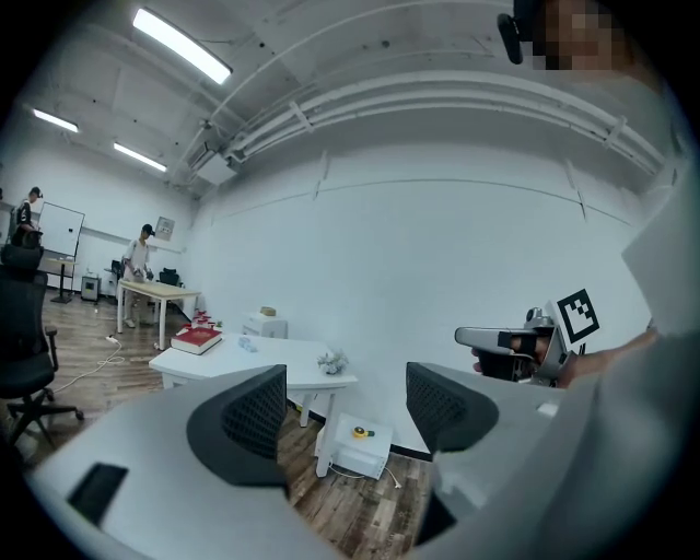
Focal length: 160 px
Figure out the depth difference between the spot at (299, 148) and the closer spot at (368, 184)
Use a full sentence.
The distance from the camera to the spot at (299, 148) exceeds that to the spot at (368, 184) by 1.9ft.

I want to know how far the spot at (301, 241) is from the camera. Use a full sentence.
The estimated depth of the spot at (301, 241) from the camera is 5.2ft.

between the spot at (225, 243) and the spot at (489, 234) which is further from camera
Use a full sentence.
Measured from the camera, the farther of the spot at (225, 243) and the spot at (489, 234) is the spot at (225, 243).

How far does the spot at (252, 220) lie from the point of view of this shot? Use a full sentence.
The camera is separated from the spot at (252, 220) by 6.7ft.

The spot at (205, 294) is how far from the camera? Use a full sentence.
The spot at (205, 294) is at a depth of 7.9ft.

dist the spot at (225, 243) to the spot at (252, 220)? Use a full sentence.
distance from the spot at (225, 243) to the spot at (252, 220) is roughly 2.4ft

